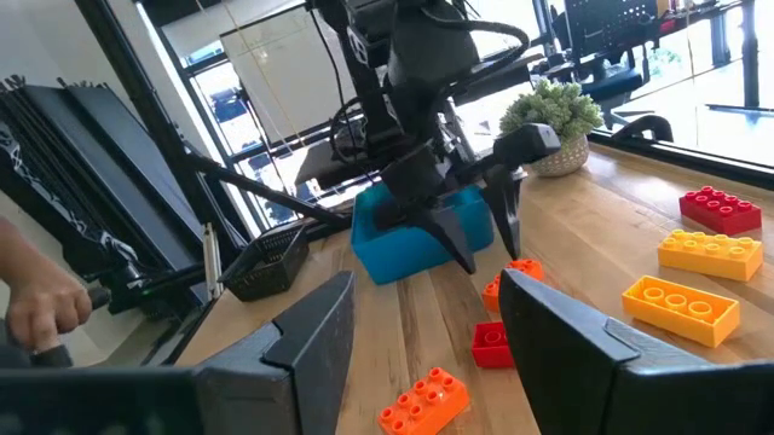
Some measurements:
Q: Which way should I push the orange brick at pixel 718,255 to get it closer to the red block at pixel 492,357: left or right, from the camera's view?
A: left
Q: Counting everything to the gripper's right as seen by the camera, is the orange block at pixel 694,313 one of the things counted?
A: yes
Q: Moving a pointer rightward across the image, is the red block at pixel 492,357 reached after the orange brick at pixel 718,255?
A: no
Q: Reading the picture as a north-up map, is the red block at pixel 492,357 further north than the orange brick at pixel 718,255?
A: no
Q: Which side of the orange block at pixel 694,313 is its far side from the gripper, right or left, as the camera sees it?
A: right
